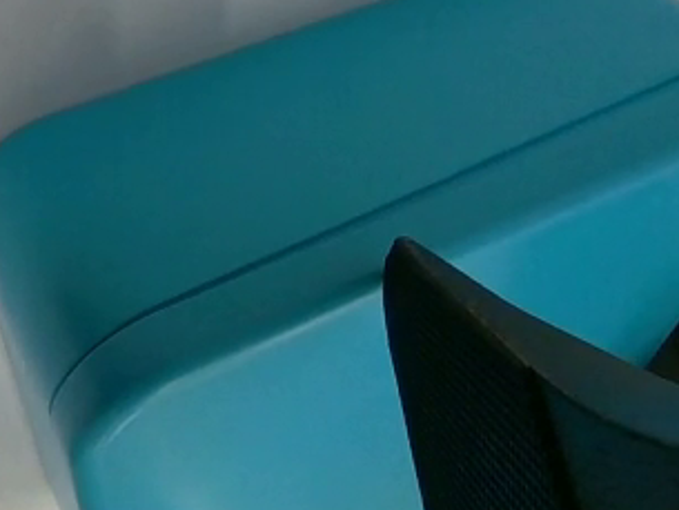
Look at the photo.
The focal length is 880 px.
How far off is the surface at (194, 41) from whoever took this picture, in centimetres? approximately 18.0 centimeters
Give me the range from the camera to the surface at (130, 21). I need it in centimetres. approximately 16.5 centimeters
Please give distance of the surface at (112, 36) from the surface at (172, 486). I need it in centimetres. approximately 8.8 centimeters
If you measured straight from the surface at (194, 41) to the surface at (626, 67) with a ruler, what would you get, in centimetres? approximately 9.5 centimeters
